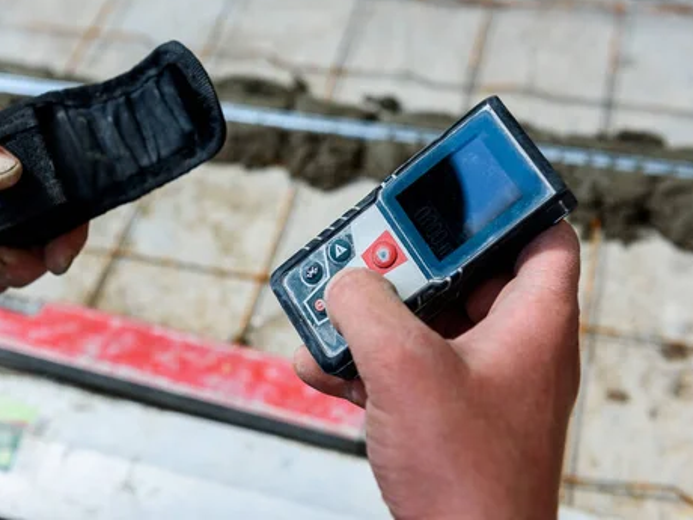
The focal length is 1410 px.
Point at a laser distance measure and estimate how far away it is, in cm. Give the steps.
Location: (430, 226)
Edges: (291, 320), (541, 154)
Span in the image = sqrt((541 - 291)^2 + (320 - 154)^2) = 300 px
True span: about 10.7 cm
Distance = focal length * true span / span in the image = 1410 * 10.7 / 300 = 50.3 cm
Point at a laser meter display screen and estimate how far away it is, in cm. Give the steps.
Location: (458, 196)
Edges: (419, 231), (499, 163)
Span in the image = sqrt((499 - 419)^2 + (231 - 163)^2) = 105 px
True span: about 3.7 cm
Distance = focal length * true span / span in the image = 1410 * 3.7 / 105 = 49.7 cm
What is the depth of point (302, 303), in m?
0.520
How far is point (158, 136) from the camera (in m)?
0.580
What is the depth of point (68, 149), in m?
0.578
